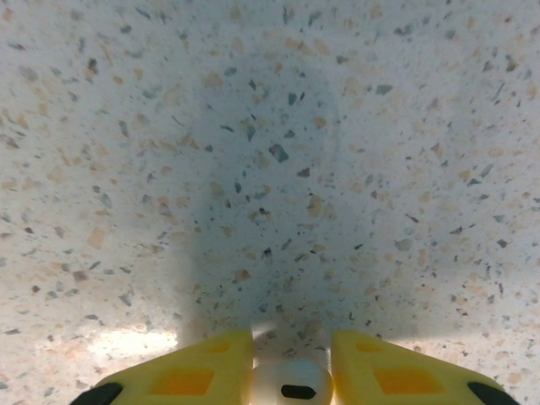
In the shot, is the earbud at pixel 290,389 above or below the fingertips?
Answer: below
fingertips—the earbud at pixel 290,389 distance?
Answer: approx. 1.1 cm
